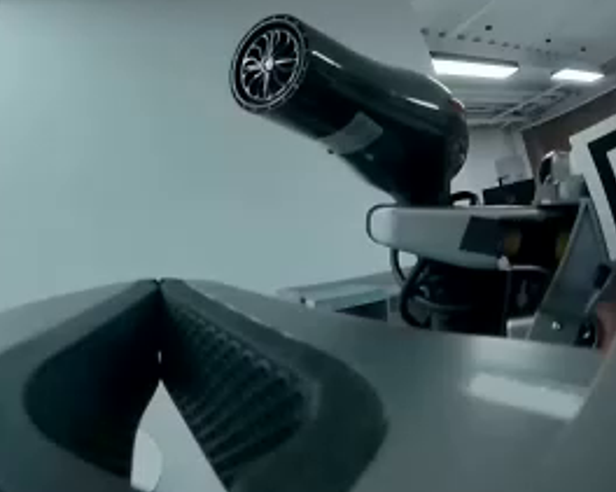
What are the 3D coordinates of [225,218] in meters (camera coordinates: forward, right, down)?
(1.136, -0.260, -0.083)

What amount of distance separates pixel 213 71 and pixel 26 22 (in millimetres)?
742

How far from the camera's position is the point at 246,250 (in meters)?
1.17

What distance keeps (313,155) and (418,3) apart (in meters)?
1.75

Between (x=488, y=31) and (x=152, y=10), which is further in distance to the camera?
(x=488, y=31)

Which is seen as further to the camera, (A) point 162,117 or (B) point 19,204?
(A) point 162,117

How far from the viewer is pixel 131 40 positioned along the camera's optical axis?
0.98 m

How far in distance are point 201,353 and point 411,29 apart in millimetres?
1975

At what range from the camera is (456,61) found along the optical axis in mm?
2540

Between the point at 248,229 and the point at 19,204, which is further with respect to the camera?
the point at 248,229

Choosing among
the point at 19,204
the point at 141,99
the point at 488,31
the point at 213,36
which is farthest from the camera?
the point at 488,31

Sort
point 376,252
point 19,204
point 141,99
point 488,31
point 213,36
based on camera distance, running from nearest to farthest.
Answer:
point 19,204, point 141,99, point 213,36, point 376,252, point 488,31

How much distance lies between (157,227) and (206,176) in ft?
0.77

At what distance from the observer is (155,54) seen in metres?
1.02

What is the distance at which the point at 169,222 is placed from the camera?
3.438ft

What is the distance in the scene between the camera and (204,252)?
110.1 centimetres

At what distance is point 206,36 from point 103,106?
0.49 m

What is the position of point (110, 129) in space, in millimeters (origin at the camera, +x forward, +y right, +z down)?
(952, -613, -347)

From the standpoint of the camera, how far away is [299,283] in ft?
4.12

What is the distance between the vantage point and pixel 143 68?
1.00 metres

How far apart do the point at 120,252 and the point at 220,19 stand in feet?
3.15

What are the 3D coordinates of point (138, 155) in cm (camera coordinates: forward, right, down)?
(99.9, -52.2, -26.9)

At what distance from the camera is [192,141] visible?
1.08 metres
